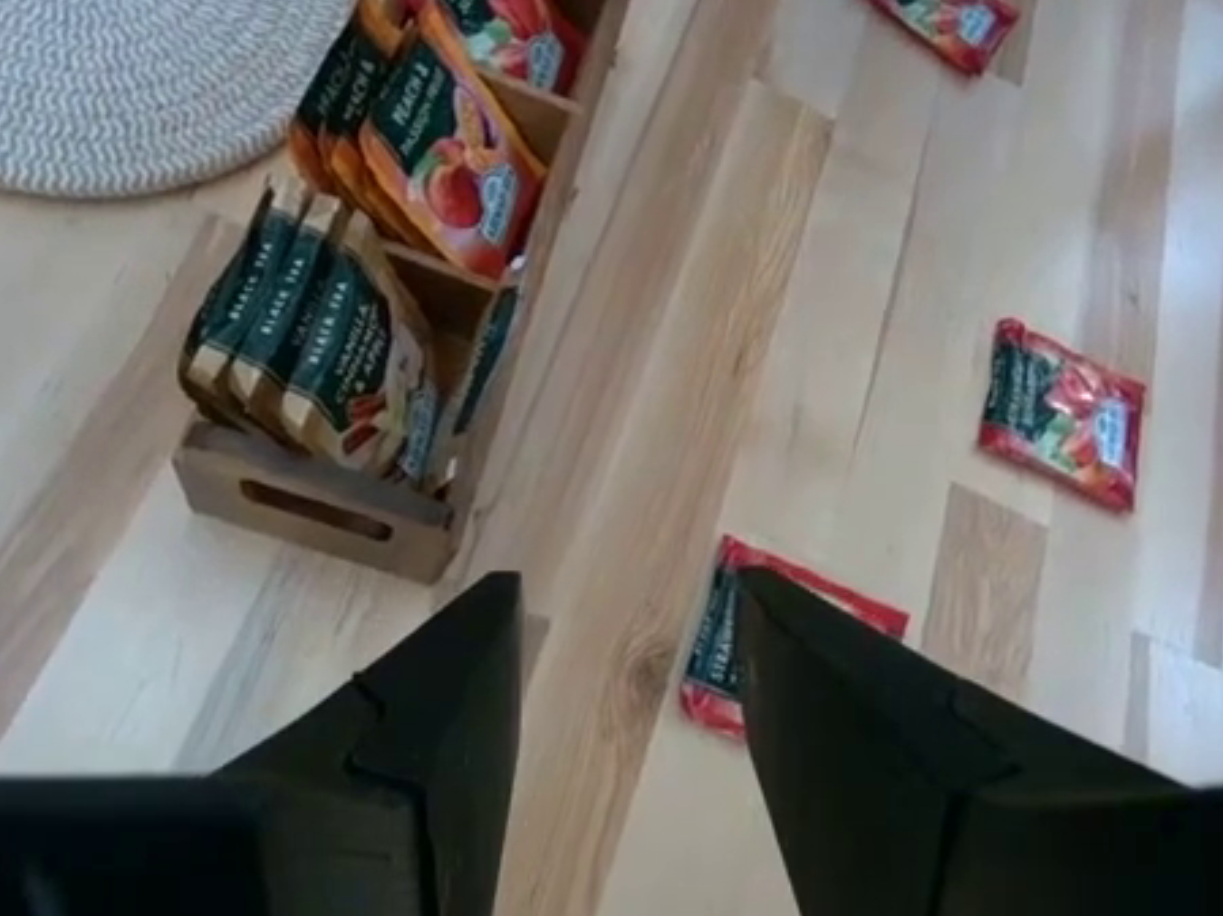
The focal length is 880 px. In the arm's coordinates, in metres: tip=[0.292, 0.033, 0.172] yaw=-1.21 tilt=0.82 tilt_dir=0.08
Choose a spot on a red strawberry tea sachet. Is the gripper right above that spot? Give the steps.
Red strawberry tea sachet: pixel (1066, 409)
Spot straight below the gripper: (428, 760)
Error right in the image ≈ 0.259 m
Error up in the image ≈ 0.145 m
Image right, in the arm's axes = (cos(yaw), sin(yaw)) = (cos(-1.21), sin(-1.21)) = (0.353, -0.936)
Image up, in the arm's axes = (-sin(yaw), cos(yaw)) = (0.936, 0.353)
Move = error right * image right + error up * image up = 0.259 * (0.353, -0.936) + 0.145 * (0.936, 0.353) = (0.227, -0.191) m
Goal = tip + move = (0.292, 0.033) + (0.227, -0.191) = (0.519, -0.158) m
Length of the move = sqrt(0.227^2 + (-0.191)^2) = 0.297 m
Lined up (within 0.02 m)? 0.297 >= 0.02, so no
